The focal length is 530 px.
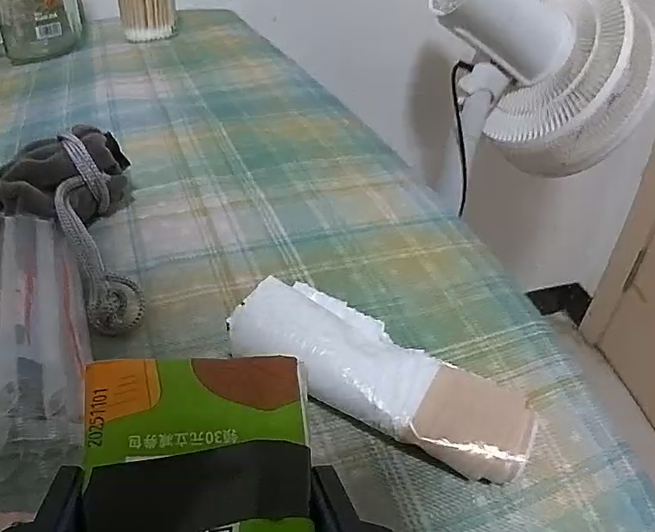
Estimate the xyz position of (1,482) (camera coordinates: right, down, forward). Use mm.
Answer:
(-89, 60, 119)

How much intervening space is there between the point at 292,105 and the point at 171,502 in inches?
11.06

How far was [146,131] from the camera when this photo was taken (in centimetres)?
29.3

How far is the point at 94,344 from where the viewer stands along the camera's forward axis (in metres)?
0.163

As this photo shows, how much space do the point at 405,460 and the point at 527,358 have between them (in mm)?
64

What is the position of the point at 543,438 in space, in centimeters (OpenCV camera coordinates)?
(7.0, 5.0, 15.2)

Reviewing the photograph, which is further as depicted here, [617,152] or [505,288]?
[617,152]

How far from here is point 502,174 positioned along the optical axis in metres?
0.941

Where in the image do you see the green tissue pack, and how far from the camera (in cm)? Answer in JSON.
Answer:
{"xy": [196, 512], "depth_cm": 9.2}

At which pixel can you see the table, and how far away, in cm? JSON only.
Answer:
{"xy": [287, 114], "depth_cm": 31.9}

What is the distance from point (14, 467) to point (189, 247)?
0.110 m

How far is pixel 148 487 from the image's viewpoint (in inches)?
3.72

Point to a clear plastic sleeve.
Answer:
[15,339]

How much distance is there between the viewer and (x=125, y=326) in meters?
0.169

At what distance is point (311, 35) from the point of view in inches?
25.69

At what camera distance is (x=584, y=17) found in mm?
534

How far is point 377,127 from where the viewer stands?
0.776m

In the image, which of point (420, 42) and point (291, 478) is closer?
point (291, 478)

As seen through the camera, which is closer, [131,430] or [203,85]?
[131,430]

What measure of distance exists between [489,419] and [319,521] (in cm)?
6.4
